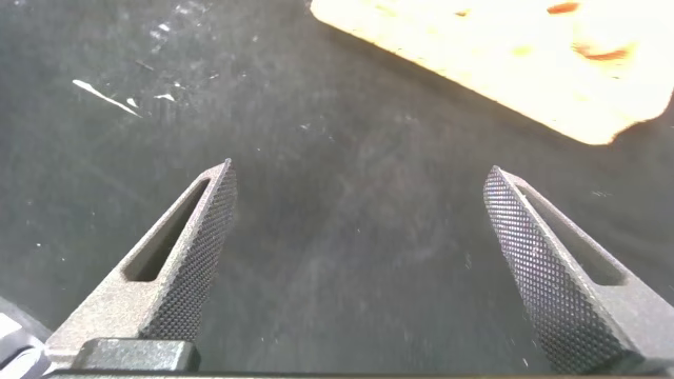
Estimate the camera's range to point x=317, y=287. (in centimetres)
34.3 cm

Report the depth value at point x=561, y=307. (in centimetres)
8.9 cm

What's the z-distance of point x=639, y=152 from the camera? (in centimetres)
38.3 cm

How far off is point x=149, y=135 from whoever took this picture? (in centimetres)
39.5 cm

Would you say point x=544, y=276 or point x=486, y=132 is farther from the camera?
point x=486, y=132

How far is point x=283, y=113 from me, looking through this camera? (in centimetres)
40.4 cm

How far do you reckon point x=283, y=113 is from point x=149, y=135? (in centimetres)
15.8 cm

